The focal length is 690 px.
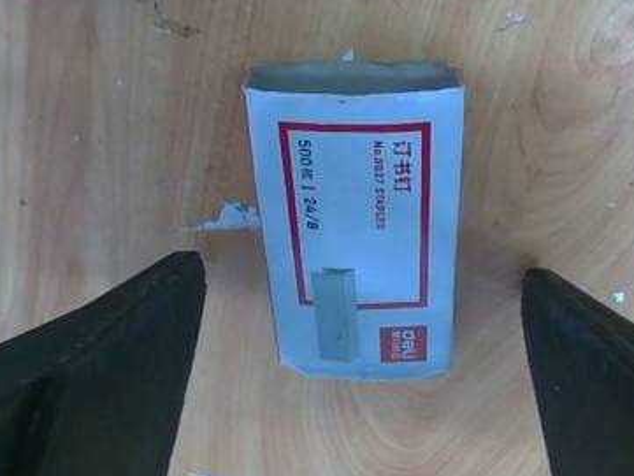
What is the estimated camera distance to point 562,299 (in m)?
0.118

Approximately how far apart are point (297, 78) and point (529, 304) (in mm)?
66

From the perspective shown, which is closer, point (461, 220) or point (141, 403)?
point (141, 403)

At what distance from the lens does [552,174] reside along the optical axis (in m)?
0.134

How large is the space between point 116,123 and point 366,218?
0.055 m

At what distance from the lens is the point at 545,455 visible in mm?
183

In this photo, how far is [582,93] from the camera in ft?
0.405

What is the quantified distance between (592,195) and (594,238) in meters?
0.011

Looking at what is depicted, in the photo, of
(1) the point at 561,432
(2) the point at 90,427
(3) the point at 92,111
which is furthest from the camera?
(3) the point at 92,111

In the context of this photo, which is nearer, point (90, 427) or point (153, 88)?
point (90, 427)

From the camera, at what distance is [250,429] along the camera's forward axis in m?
0.190

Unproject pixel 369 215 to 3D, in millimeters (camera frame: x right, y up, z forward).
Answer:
(10, 4, 128)

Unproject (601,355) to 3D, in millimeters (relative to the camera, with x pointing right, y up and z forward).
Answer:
(40, -17, 96)

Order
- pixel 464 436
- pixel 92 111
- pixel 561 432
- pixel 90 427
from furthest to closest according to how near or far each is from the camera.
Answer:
pixel 464 436 → pixel 92 111 → pixel 561 432 → pixel 90 427

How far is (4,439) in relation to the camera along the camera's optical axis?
0.074m

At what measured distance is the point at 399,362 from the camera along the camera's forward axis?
0.493 feet

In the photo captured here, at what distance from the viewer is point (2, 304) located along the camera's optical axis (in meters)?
0.174

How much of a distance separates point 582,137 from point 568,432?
0.055m

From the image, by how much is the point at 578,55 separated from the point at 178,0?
7.3cm

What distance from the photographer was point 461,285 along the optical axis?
0.502 feet

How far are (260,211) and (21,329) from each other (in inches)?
3.27

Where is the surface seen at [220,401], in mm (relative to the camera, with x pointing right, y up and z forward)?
(-25, -42, 185)

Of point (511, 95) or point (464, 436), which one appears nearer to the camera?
point (511, 95)
